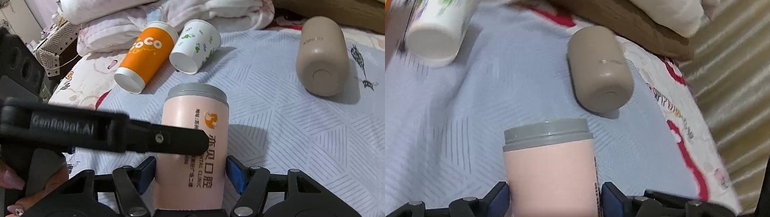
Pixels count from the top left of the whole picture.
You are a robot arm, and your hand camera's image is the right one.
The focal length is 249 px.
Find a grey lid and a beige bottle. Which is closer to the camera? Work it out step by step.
Grey lid: pixel (549, 134), depth ≈ 13.5 cm
Beige bottle: pixel (598, 67), depth ≈ 27.6 cm
Depths: 13.5 < 27.6
Answer: grey lid
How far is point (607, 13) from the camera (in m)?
0.51
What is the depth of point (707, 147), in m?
0.64
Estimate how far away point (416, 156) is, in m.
0.16
